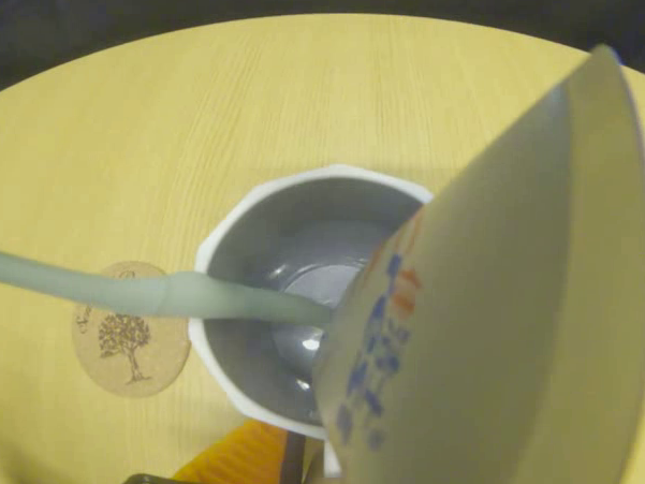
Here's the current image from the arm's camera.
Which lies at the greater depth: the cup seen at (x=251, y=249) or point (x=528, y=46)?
Point (x=528, y=46).
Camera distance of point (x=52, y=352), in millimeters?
~174 millimeters.
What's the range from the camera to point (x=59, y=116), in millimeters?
~266 millimeters.
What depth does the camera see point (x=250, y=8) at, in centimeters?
~36.0 centimeters.
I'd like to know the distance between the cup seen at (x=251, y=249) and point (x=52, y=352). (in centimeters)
~19.7 centimeters.
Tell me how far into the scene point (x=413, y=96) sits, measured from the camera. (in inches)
~9.2 inches.
